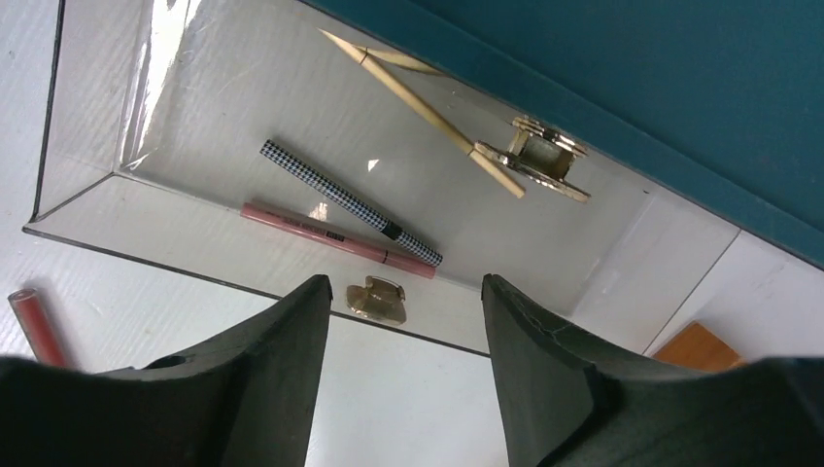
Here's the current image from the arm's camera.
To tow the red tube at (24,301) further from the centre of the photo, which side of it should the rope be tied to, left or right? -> left
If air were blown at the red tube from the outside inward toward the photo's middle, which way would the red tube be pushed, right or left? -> right
